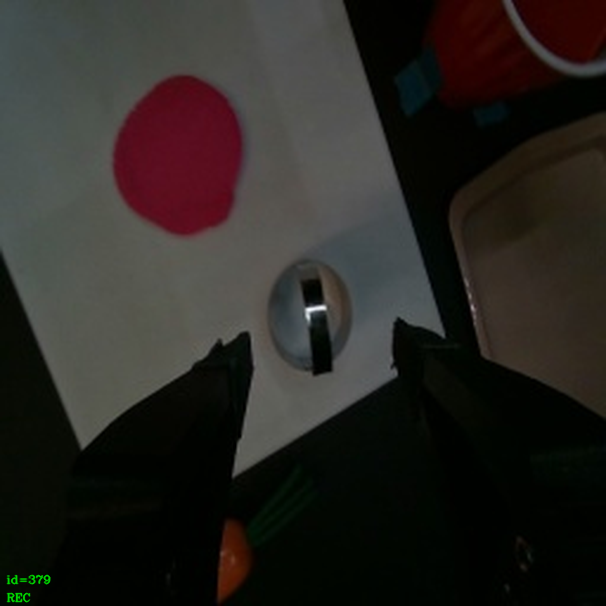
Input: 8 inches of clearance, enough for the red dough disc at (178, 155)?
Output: yes
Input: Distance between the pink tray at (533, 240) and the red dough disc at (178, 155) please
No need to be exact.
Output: 11 inches
